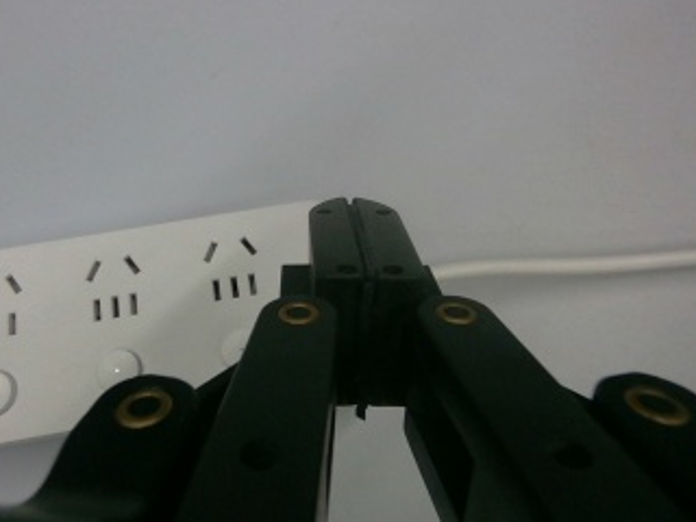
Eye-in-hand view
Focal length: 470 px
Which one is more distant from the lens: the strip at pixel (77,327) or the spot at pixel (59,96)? The spot at pixel (59,96).
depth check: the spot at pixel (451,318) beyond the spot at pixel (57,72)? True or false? False.
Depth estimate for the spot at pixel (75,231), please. Approx. 19.9 cm.
